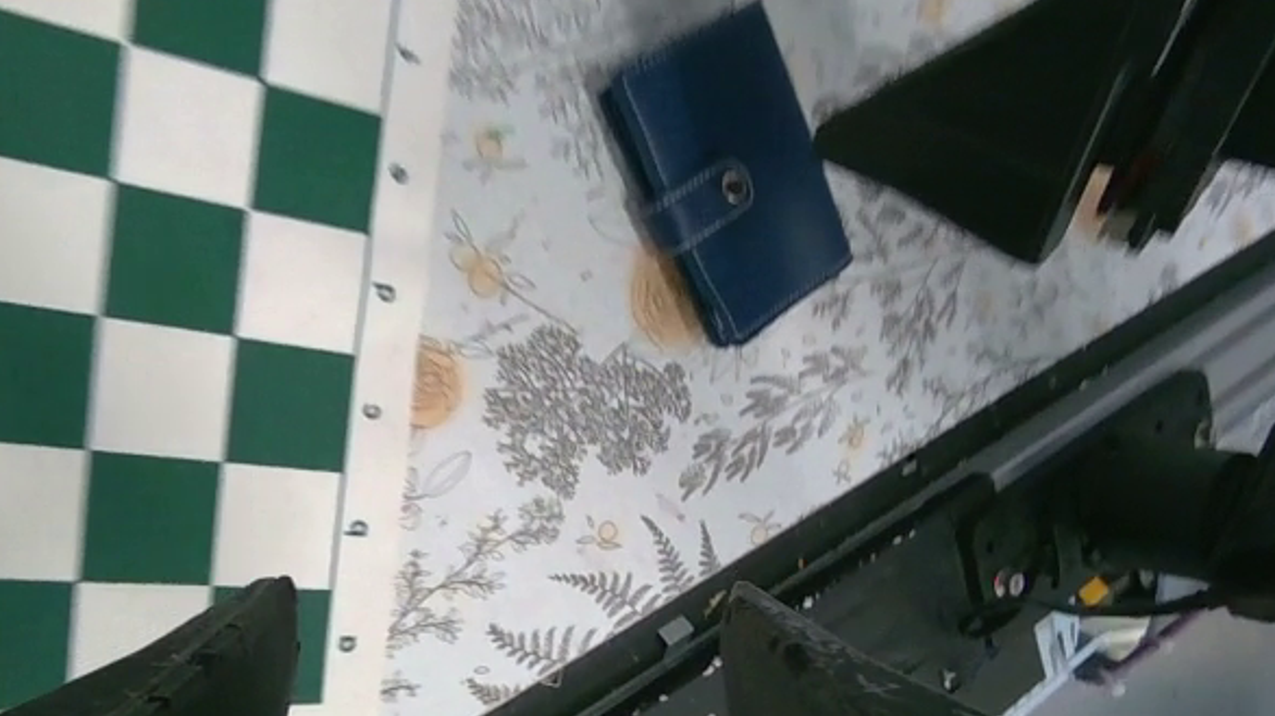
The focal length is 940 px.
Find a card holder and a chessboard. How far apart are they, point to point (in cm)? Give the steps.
Card holder: at (699, 103), depth ≈ 31.9 cm
Chessboard: at (14, 188), depth ≈ 24.2 cm
Difference across the image ≈ 20.1 cm
Depth difference = 31.9 - 24.2 = 7.7 cm
Total distance = sqrt(difference across the image^2 + depth difference^2) = sqrt(20.1^2 + 7.7^2) = 21.5 cm
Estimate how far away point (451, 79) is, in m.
0.295
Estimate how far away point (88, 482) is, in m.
0.259
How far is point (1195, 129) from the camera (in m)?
0.217
